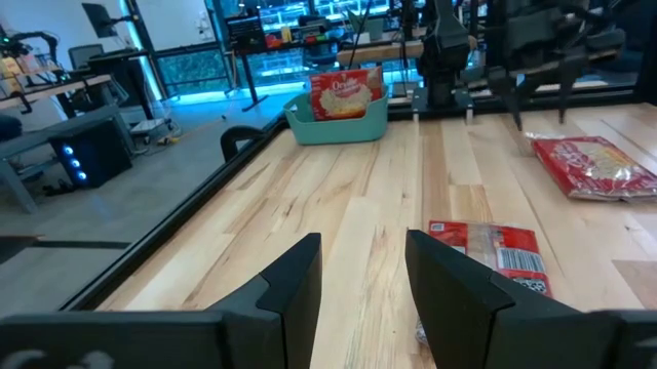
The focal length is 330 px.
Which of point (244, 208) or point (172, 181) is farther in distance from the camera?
point (172, 181)

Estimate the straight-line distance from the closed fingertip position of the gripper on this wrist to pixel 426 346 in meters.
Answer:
0.18

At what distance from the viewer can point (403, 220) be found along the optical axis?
0.40 m

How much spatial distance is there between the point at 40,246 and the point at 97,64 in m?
2.25

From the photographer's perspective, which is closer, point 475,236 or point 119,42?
point 475,236

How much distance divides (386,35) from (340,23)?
194.6 centimetres

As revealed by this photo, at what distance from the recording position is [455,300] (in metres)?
0.07

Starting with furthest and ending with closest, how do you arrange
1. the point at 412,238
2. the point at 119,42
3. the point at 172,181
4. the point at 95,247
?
the point at 119,42 → the point at 172,181 → the point at 95,247 → the point at 412,238

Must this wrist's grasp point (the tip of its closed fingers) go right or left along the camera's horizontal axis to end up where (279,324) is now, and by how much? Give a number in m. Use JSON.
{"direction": "left", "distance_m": 0.019}

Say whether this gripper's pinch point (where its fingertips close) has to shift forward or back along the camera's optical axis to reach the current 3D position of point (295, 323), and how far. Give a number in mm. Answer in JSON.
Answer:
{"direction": "back", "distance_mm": 43}

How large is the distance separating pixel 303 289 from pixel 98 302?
377mm

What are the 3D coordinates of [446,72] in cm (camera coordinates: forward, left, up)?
(66.2, -22.9, 23.2)

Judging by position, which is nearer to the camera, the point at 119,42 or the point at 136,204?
the point at 136,204

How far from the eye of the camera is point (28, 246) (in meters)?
2.28

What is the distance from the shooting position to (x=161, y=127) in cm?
416.9

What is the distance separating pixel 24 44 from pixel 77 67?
61.8 centimetres

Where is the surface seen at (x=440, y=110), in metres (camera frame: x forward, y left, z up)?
(0.684, -0.226, 0.161)

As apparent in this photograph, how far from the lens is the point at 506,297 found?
6.2 cm

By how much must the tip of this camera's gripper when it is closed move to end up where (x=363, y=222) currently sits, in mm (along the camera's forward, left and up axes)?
(298, -30, -23)

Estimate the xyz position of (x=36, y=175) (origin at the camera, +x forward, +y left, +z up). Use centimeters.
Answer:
(334.9, 300.6, 12.7)

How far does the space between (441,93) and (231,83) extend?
4509 millimetres

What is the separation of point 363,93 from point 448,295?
64.7cm

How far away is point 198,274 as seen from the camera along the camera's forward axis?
1.207 feet

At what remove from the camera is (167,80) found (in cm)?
478.5

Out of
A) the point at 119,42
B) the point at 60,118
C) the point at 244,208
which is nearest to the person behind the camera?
the point at 244,208

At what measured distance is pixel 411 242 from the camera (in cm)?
10.1

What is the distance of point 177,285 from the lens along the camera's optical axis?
0.35 metres
